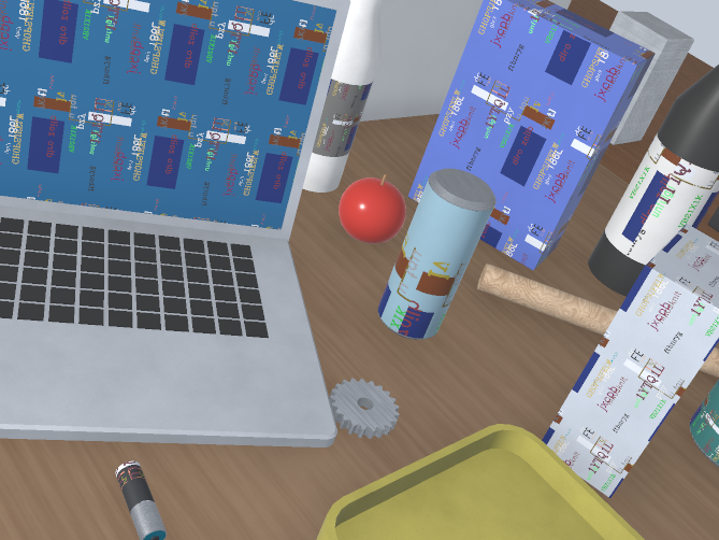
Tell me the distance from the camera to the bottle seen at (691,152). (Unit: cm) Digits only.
78.1
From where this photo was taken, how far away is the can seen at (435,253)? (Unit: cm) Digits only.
65.8
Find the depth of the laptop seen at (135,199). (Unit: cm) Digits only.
69.7
